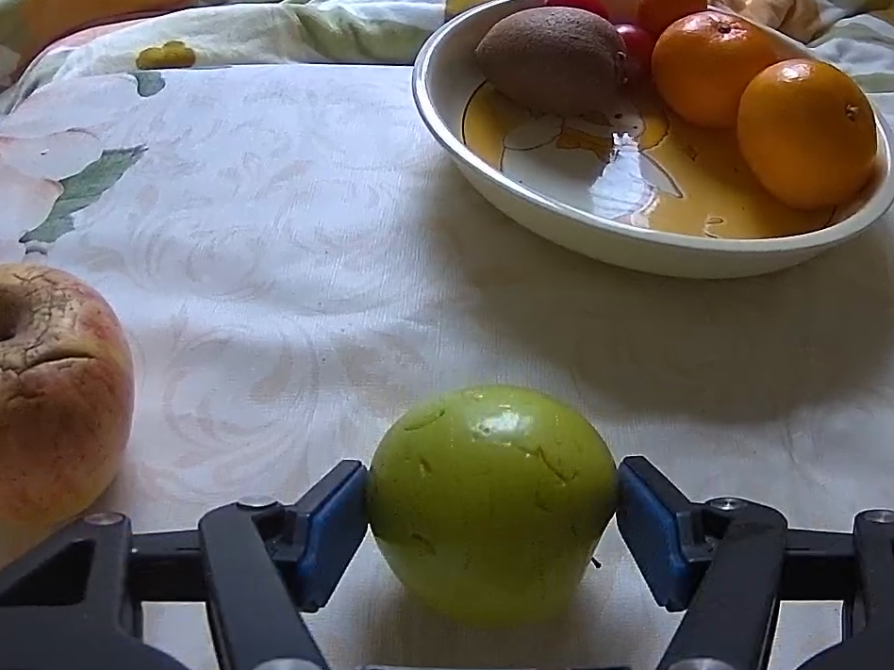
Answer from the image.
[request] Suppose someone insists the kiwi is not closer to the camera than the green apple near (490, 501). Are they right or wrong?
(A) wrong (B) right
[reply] B
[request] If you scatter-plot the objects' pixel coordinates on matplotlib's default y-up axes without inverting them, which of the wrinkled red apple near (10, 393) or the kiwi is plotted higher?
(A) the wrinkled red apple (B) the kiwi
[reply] A
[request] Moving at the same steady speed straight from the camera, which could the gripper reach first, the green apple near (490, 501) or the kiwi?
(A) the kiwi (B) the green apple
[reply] B
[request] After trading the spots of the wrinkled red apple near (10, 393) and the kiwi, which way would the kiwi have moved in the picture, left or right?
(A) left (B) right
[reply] A
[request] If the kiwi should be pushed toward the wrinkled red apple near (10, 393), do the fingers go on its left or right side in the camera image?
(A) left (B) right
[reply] B
